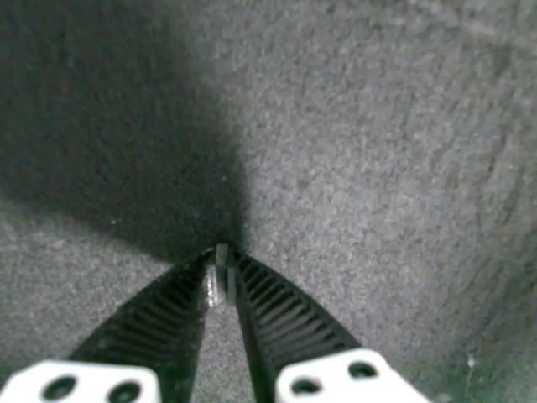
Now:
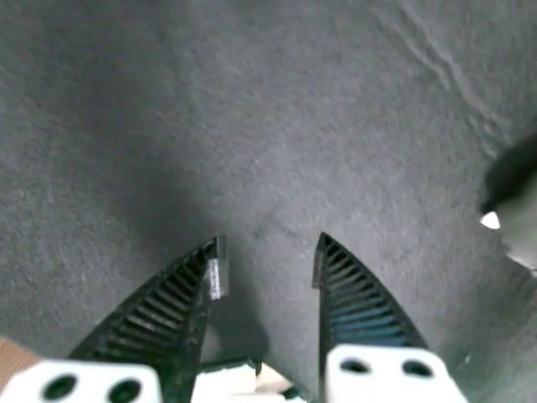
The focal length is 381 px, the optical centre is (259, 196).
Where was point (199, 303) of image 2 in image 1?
on the gripper
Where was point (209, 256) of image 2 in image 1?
on the gripper
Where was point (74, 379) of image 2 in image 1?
on the gripper
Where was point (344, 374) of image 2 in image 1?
on the gripper
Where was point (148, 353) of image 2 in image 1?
on the gripper
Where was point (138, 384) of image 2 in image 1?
on the gripper
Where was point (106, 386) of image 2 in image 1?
on the gripper
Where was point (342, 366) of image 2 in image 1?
on the gripper
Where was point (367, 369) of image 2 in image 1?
on the gripper
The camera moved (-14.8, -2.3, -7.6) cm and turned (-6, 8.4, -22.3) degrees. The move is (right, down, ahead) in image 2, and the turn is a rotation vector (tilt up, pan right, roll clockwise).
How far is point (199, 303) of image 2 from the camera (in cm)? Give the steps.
Match in image 1: it moves with the camera, so can't triangulate
Estimated depth ≈ 10.5 cm
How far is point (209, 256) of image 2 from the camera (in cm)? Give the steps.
Match in image 1: it moves with the camera, so can't triangulate
Estimated depth ≈ 12.1 cm
